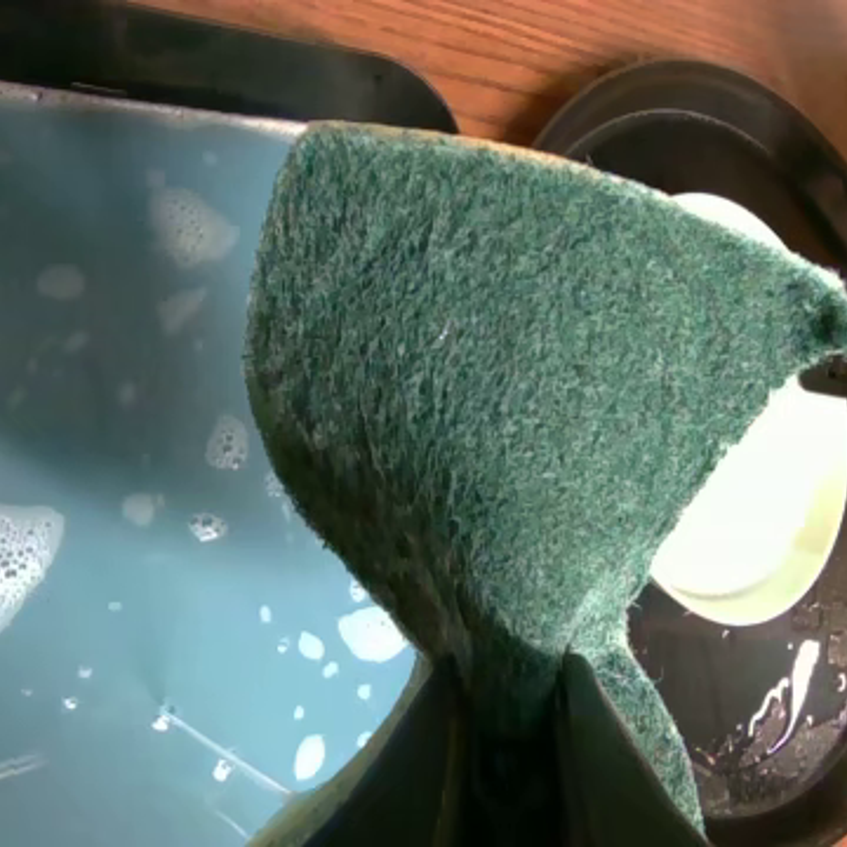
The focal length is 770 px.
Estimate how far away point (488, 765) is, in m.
0.083
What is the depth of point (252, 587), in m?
0.215
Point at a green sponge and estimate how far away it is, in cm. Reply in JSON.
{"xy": [528, 337], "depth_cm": 8.4}
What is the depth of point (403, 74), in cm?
22.6
